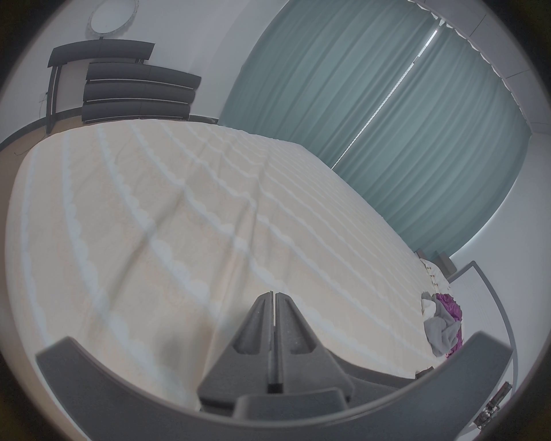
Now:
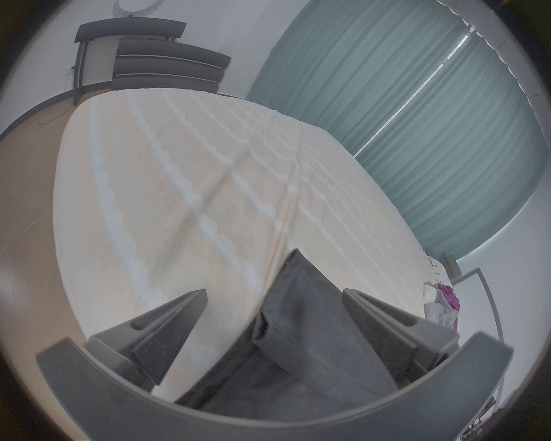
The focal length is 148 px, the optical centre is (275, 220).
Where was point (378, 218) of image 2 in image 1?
[364, 240]
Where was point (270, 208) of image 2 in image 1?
[203, 285]
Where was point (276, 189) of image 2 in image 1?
[216, 249]
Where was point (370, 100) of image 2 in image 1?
[343, 109]
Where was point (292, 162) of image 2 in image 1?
[248, 197]
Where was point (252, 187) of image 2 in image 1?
[178, 256]
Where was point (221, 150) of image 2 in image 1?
[145, 203]
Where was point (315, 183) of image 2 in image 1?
[279, 220]
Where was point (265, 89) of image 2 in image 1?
[238, 107]
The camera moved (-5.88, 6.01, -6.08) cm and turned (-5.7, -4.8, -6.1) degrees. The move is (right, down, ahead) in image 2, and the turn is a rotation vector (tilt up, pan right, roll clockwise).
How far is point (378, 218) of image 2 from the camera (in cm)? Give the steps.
Same point in image 1: (364, 240)
Lens distortion: too large to triangulate
Depth by eye ≈ 47.0 cm
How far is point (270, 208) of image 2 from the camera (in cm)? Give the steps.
Same point in image 1: (203, 285)
Lens distortion: too large to triangulate
Depth by eye ≈ 20.3 cm
